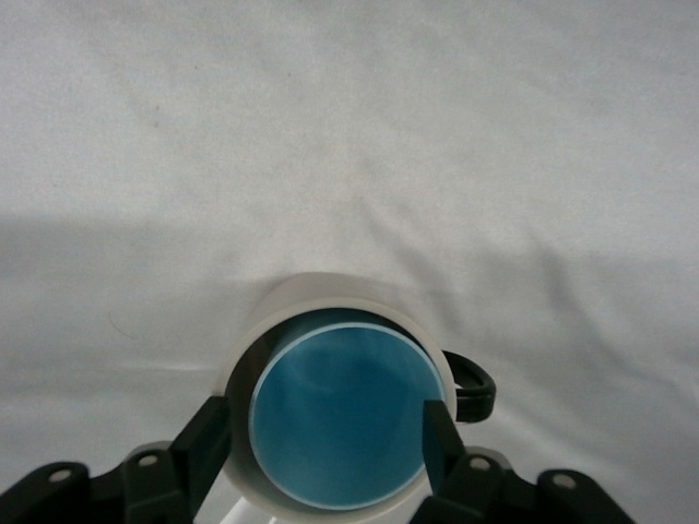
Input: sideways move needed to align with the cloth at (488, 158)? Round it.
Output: 9 centimeters right
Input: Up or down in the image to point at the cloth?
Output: up
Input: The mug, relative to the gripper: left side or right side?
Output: left
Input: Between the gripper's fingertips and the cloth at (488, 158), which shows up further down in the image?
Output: the gripper's fingertips
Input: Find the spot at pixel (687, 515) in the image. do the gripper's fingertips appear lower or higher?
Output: higher
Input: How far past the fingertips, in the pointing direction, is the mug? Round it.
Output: 6 centimeters
